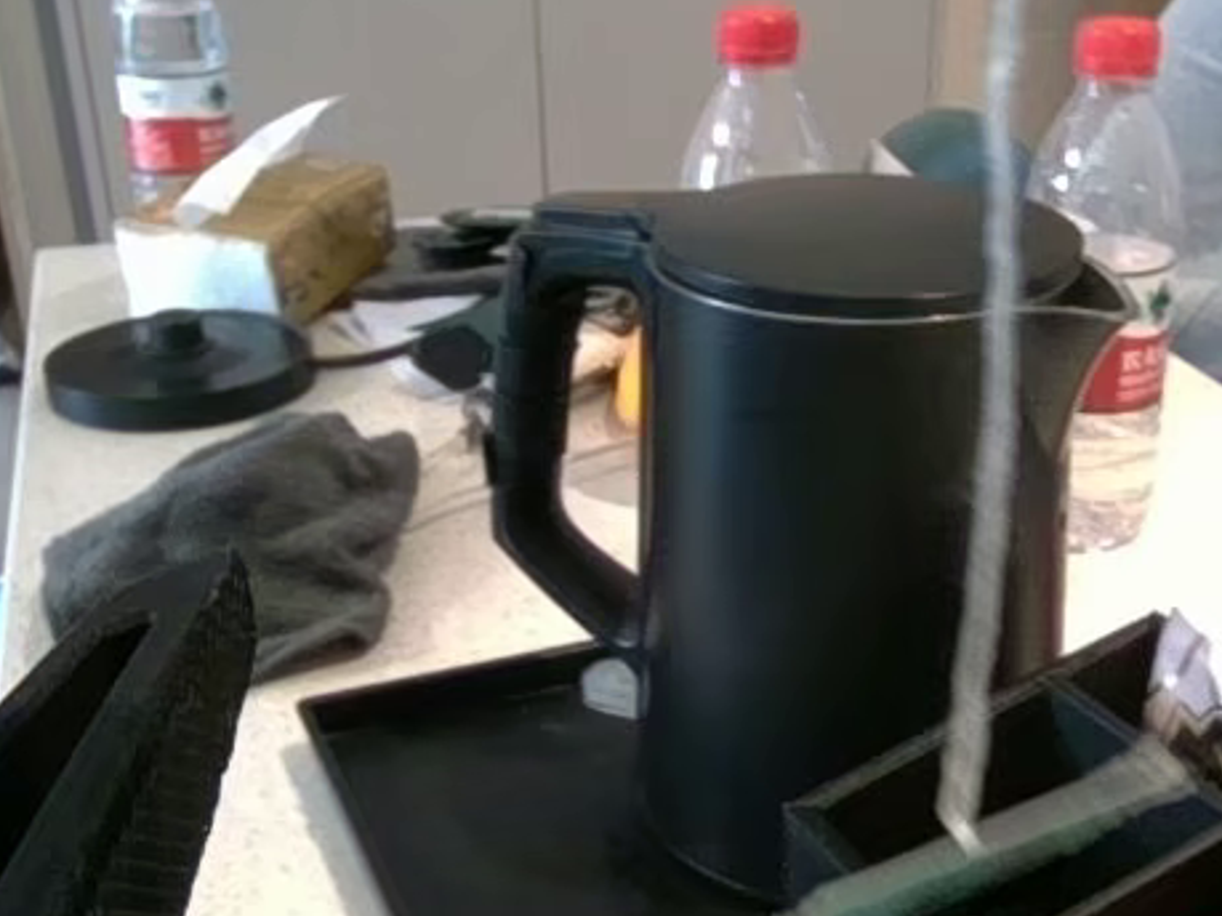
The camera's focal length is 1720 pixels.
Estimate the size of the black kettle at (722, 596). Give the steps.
Physical span ≈ 20.9 cm
Edge pixels: (702, 872), (753, 182)
Span in the image = √((753 − 702)² + (872 − 182)²) = 692 px
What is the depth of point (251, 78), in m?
2.06
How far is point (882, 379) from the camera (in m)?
0.45
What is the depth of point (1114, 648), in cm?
48.6
